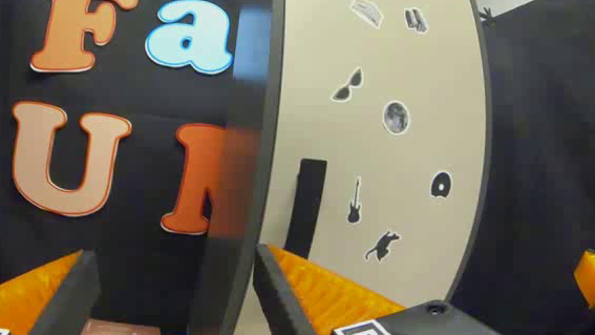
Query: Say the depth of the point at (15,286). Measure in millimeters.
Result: Approximately 86 millimeters
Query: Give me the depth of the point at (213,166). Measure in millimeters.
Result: Approximately 751 millimeters
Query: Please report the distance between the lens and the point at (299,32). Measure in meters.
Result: Approximately 0.375 meters
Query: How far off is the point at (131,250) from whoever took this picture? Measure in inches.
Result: Approximately 28.4 inches
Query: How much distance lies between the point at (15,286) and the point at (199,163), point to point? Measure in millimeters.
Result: Approximately 672 millimeters
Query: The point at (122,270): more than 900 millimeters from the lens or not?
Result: No
